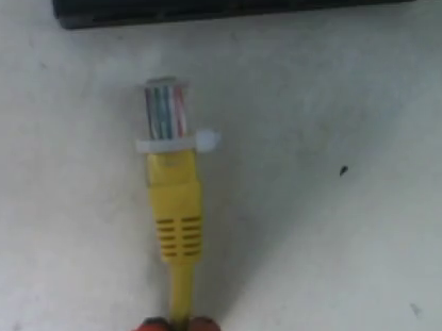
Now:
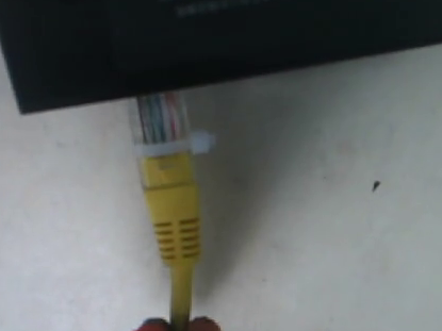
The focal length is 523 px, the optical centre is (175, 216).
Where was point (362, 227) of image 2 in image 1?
[326, 211]
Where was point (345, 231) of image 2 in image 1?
[310, 213]
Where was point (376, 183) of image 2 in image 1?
[344, 168]
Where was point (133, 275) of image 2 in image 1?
[92, 228]
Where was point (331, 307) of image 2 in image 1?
[286, 294]
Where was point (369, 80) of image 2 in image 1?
[350, 65]
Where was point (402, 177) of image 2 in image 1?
[367, 166]
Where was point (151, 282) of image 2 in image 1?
[110, 239]
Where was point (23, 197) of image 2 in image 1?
out of view
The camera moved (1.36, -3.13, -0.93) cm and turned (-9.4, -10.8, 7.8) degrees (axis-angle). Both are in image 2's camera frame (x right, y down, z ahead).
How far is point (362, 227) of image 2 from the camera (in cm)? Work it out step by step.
Same point in image 1: (326, 211)
Lens distortion: small
With the camera's turn undone = (326, 211) rotated by (9.4, 10.8, -7.8) degrees = (436, 91)
Shift in y = 91 − 227 = -136 px
Pixels from centre = 91 − 216 = -125 px
Depth = (focal length × move down − pixels from centre × move ahead) ÷ shift = (523 × (-3.13) − (-125) × (-0.93)) ÷ (-136) = (-1636.99 − 116.25) ÷ (-136) = -1753.24 ÷ (-136) = 12.9 cm
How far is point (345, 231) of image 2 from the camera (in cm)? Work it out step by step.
Same point in image 1: (310, 213)
Lens distortion: small
With the camera's turn undone = (310, 213) rotated by (9.4, 10.8, -7.8) degrees = (417, 96)
Shift in y = 96 − 231 = -135 px
Pixels from centre = 96 − 216 = -120 px
Depth = (focal length × move down − pixels from centre × move ahead) ÷ shift = (523 × (-3.13) − (-120) × (-0.93)) ÷ (-135) = (-1636.99 − 111.6) ÷ (-135) = -1748.59 ÷ (-135) = 13.0 cm
